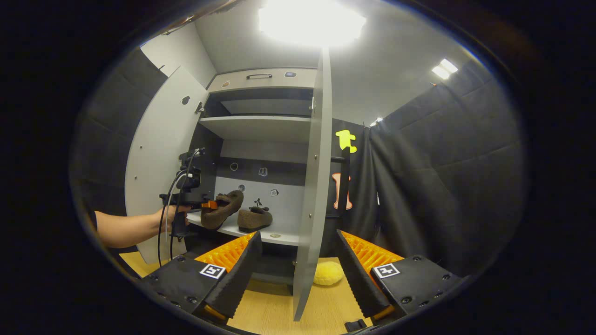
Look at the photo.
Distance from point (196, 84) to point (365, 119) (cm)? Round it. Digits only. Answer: 162
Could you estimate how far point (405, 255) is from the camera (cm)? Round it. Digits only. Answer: 58
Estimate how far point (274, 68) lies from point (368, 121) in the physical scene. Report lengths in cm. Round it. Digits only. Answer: 132
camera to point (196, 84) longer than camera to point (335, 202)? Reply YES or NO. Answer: NO
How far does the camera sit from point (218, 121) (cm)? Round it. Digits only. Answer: 51
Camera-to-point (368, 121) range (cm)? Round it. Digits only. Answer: 148
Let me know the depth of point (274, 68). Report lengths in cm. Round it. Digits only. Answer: 52
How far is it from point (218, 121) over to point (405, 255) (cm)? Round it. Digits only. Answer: 128
